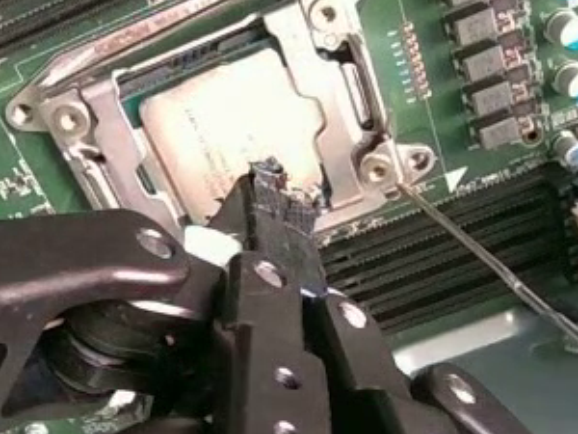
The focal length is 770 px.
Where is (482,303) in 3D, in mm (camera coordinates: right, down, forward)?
(61, 28, 250)

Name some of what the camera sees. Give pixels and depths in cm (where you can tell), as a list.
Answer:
- cpu (216, 130): 19.8 cm
- thin wire locking lever (492, 267)

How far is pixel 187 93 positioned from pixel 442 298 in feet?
0.349

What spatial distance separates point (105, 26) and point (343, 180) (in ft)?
0.245

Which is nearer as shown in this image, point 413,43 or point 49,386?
point 49,386

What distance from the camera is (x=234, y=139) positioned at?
0.200 m

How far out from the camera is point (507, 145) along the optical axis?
22.3cm

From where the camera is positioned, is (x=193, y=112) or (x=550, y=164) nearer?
(x=193, y=112)

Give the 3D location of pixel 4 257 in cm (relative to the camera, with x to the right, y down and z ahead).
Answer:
(-3.6, 0.5, 9.4)

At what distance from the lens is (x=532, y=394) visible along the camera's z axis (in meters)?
0.228

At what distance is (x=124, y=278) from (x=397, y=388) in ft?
0.143

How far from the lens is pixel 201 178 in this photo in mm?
204

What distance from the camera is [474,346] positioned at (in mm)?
251

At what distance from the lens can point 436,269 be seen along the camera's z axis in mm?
239

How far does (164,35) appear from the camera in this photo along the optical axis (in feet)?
0.566

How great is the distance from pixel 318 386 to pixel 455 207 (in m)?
0.140

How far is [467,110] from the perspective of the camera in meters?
0.216

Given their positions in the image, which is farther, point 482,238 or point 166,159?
point 482,238
